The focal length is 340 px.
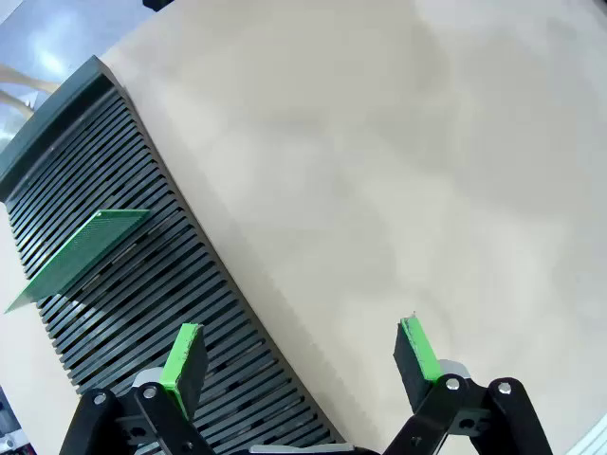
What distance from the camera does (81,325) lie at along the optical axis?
24.1 cm

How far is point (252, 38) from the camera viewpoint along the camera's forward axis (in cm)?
27.8

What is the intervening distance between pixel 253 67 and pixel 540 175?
0.261 m

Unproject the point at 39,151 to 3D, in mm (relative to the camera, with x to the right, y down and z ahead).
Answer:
(-256, -79, 258)

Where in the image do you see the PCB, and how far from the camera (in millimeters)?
[80,253], 209 millimeters

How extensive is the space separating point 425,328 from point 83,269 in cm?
27.4

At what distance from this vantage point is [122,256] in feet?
0.800

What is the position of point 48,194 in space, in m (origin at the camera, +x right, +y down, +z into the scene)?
(-0.237, -0.035, 0.258)

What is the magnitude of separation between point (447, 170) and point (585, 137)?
6.24 inches

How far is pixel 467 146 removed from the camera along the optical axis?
246 millimetres

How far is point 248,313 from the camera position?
0.235 metres

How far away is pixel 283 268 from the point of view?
25.0 cm

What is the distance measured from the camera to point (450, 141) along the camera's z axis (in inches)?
9.77

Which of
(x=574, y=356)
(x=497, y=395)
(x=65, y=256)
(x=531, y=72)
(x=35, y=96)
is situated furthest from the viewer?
(x=35, y=96)

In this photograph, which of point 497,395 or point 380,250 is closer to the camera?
point 497,395

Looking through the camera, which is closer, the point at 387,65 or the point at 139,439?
the point at 139,439

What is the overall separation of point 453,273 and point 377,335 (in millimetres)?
73

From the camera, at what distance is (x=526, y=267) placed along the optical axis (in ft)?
0.754

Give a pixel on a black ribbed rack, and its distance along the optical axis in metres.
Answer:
[162, 285], 0.238 metres
